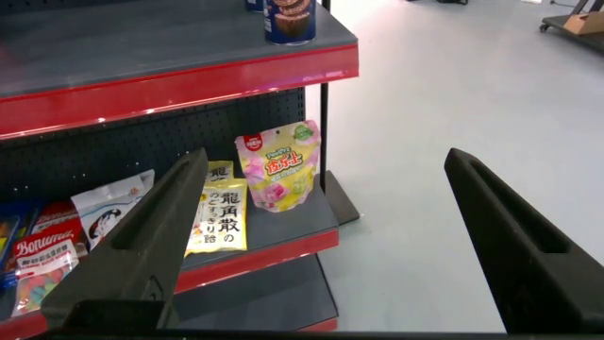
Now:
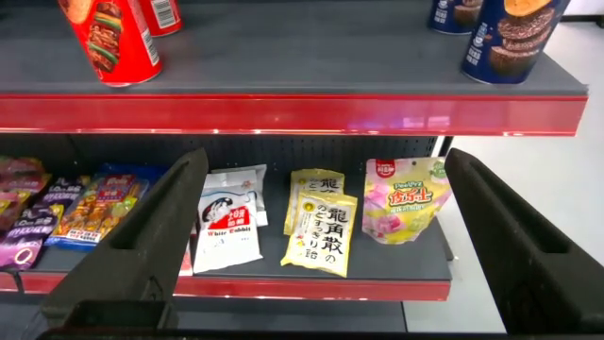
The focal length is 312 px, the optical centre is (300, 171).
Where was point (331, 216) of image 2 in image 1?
[224, 200]
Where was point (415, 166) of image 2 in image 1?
[279, 134]
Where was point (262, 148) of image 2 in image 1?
[145, 153]
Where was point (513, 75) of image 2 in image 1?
[299, 34]
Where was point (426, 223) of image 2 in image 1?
[308, 184]
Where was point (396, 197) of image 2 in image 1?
[272, 166]
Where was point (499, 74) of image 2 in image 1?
[288, 35]
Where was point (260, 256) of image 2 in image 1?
hidden
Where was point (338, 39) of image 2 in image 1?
[163, 29]
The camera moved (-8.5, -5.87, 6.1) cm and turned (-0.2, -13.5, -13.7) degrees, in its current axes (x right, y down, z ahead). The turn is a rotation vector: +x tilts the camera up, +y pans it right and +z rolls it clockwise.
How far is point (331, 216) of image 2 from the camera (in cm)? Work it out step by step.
Same point in image 1: (224, 200)
Lens distortion: small
Without the rotation = (224, 200) rotated by (0.2, 13.5, 13.7) degrees = (294, 188)
Disparity in x = 294 - 331 = -37 px
Pixels from centre = 294 - 300 = -6 px
Depth = (focal length * move right - pixels from centre * move ahead) / disparity = (312 * (-8.5) - (-6) * 6.1) / (-37) = (-2652 - (-36.6)) / (-37) = -2615.4 / (-37) = 70.7 cm
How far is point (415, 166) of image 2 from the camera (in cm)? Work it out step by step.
Same point in image 1: (279, 134)
Lens distortion: small
Without the rotation = (279, 134) rotated by (0.2, 13.5, 13.7) degrees = (362, 137)
Disparity in x = 362 - 415 = -53 px
Pixels from centre = 362 - 300 = 62 px
Depth = (focal length * move right - pixels from centre * move ahead) / disparity = (312 * (-8.5) - 62 * 6.1) / (-53) = (-2652 - 378.2) / (-53) = -3030.2 / (-53) = 57.2 cm
